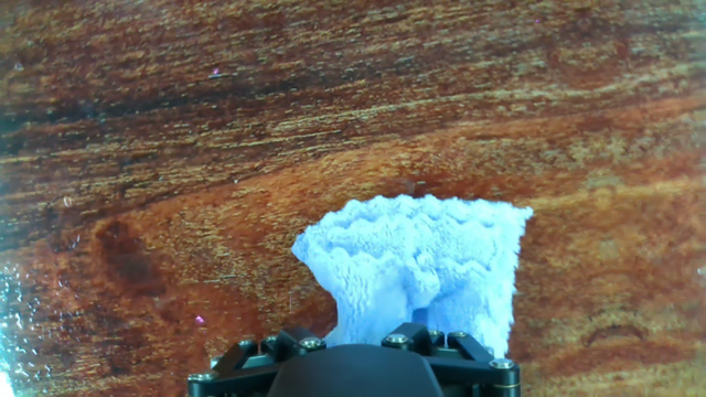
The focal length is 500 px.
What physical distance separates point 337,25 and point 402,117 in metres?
0.07

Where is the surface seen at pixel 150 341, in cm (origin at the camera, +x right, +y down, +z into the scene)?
(-12.9, 8.5, 31.3)

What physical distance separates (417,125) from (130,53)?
0.18 meters

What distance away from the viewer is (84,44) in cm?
29.8

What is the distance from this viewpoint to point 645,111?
29.4 centimetres

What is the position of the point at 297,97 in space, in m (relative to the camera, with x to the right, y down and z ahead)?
(-0.036, -0.064, 0.298)

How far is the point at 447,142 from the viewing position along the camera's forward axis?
298 mm

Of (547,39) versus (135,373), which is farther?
(135,373)

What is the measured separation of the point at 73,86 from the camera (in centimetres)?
30.0

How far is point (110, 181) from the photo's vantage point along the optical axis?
30.4 cm

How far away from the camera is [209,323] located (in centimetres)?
31.1

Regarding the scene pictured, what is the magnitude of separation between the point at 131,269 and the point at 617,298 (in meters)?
0.30

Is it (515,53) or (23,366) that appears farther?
(23,366)

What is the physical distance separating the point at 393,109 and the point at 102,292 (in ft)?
0.70

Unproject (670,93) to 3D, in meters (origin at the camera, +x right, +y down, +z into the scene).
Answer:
(0.184, -0.066, 0.293)

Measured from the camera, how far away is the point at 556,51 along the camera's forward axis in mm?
293

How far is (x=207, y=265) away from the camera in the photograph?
0.31 metres

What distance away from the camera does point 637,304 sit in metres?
0.30

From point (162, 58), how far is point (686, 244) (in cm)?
33.3

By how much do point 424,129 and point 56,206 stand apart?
0.752ft

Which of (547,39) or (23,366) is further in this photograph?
(23,366)
